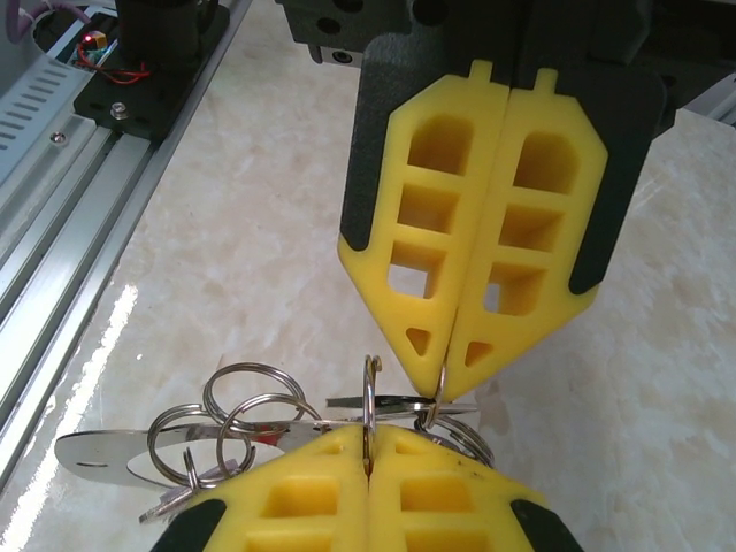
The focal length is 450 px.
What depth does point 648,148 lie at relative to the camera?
0.077 metres

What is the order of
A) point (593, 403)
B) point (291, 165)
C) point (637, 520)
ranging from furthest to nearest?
1. point (291, 165)
2. point (593, 403)
3. point (637, 520)

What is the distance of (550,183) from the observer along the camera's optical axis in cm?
8.6

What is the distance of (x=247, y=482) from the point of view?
0.070m

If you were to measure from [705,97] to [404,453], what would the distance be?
88.3 cm

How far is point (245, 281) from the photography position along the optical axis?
12.73 inches

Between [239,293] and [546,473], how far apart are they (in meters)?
0.249

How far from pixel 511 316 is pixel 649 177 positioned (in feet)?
1.864

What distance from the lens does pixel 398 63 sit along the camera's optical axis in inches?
3.03

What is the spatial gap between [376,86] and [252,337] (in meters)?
0.250

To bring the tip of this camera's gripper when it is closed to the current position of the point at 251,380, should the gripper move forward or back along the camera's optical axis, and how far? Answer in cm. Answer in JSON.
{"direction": "forward", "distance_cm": 19.6}

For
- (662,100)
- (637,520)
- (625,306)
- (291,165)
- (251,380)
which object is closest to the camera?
(662,100)

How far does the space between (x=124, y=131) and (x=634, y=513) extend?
47.9 cm

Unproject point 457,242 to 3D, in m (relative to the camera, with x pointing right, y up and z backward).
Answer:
(0.016, 0.007, -0.084)

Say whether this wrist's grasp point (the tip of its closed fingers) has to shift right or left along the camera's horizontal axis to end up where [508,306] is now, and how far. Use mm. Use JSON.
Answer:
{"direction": "right", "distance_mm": 28}

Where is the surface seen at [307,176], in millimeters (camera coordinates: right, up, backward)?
(-52, 90, -390)

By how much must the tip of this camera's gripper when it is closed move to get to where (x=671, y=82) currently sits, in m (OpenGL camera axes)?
(0.069, 0.081, -0.009)

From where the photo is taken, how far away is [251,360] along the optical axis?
0.971 ft

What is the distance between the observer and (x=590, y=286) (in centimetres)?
8.4

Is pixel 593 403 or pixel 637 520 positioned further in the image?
pixel 593 403

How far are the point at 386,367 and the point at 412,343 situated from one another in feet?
0.766

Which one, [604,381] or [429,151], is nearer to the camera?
[429,151]

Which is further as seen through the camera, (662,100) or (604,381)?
(604,381)

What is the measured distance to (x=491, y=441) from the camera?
1.032 feet

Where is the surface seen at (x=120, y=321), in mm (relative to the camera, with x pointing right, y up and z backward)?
(-157, -26, -285)

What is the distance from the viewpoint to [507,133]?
0.078 meters

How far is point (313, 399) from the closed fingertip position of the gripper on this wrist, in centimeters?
20.9
